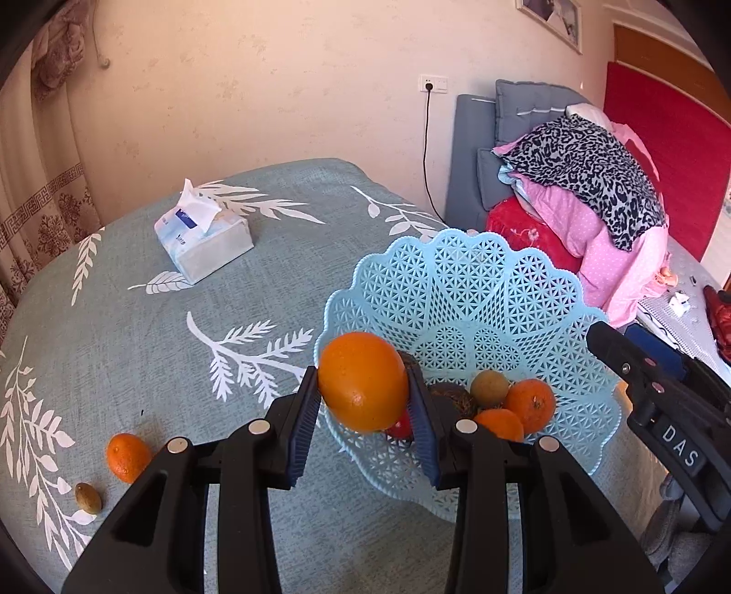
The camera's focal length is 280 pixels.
- Pixel 154,181 is how far from the camera (cm)? Round it.
= 76
- Identify the one closer to the camera: pixel 207,156 or pixel 234,339.
= pixel 234,339
- Is pixel 495,338 or is pixel 453,211 the farther one from the camera?
= pixel 453,211
- Is pixel 292,365 in excess of 30 cm from the lens?
= No
